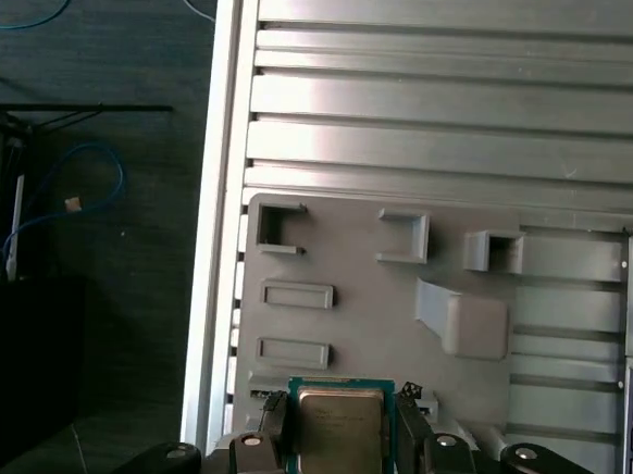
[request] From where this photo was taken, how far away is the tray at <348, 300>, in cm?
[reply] The camera is 34.8 cm from the tray at <348, 300>.
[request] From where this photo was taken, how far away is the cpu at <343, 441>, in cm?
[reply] The camera is 14.6 cm from the cpu at <343, 441>.
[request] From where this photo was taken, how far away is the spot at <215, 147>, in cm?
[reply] The camera is 36.6 cm from the spot at <215, 147>.
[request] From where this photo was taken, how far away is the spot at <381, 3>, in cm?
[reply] The camera is 36.2 cm from the spot at <381, 3>.
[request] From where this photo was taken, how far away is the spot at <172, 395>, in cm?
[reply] The camera is 121.2 cm from the spot at <172, 395>.
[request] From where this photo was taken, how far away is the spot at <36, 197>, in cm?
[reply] The camera is 127.2 cm from the spot at <36, 197>.
